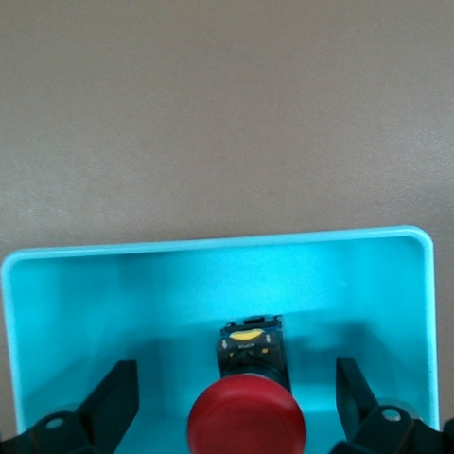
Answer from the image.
Taking the cyan bin @ column 211, row 284 as the starting point, is the red button @ column 247, row 429 up or down in the frame?
[A] down
[B] up
A

What direction should the gripper shift laterally to get closer to the cyan bin @ column 211, row 284?
[A] left
[B] right
A

would the cyan bin @ column 211, row 284 travel farther from the camera or closer to it on its way to the red button @ column 247, row 429?
[A] farther
[B] closer
B

